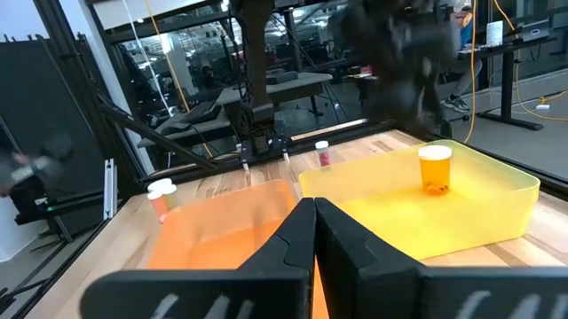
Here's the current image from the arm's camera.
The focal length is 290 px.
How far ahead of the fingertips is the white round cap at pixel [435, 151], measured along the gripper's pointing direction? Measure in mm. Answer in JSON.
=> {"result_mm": 308}
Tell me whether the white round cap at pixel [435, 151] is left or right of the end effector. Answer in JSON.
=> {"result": "right"}
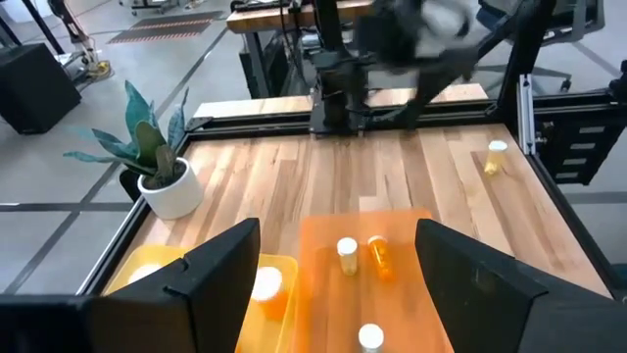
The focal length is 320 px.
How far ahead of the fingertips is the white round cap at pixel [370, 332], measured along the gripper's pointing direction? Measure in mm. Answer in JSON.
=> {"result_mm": 172}
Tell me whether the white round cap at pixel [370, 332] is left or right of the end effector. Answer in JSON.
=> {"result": "right"}
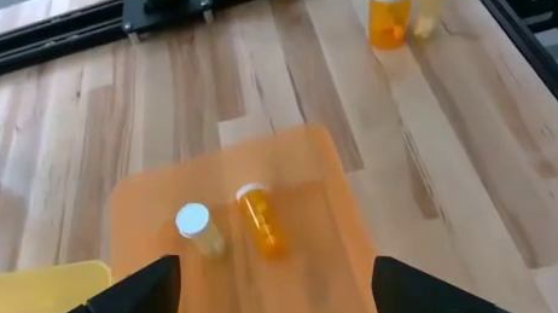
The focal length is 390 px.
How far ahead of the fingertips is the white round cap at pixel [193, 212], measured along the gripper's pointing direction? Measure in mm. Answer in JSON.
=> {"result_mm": 188}
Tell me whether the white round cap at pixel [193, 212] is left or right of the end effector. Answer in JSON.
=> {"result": "left"}
